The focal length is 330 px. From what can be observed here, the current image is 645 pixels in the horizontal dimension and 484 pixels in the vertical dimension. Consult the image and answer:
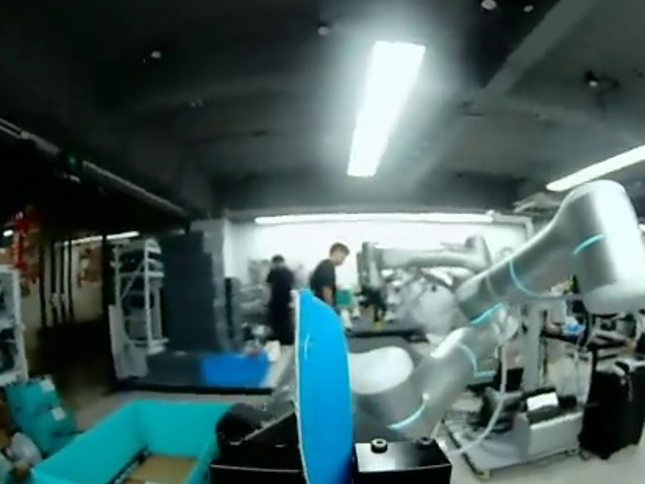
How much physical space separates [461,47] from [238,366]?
2.615 m

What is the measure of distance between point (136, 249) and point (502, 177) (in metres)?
5.188

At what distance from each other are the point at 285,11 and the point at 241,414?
2.498 metres

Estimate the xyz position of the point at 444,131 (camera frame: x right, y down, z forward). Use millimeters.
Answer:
(1261, -1200, 3204)

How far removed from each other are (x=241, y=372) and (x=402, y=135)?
302.6 cm

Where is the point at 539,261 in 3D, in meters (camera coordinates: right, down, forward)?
(0.332, 0.018, 0.430)

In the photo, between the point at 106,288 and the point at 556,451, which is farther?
the point at 106,288

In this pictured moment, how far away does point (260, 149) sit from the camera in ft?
13.792

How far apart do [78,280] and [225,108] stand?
2.803 meters

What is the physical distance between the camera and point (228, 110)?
10.732 feet

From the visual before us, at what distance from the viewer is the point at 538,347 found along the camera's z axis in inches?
69.40

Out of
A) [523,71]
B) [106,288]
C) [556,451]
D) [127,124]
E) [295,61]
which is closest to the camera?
[556,451]

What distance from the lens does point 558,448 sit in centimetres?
133.3

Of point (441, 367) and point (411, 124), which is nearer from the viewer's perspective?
point (441, 367)

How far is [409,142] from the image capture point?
366.0 centimetres

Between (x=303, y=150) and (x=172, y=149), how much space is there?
1.780 metres

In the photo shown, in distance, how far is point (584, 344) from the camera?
156.5 centimetres

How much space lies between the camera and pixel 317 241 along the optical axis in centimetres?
489.8

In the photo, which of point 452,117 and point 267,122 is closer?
point 452,117

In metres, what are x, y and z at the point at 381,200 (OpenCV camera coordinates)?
(0.871, -0.624, 4.835)

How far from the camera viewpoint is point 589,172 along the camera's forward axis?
308.5 centimetres

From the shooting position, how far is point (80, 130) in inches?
105.87

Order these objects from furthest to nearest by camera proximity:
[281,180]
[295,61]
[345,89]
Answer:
[281,180]
[345,89]
[295,61]
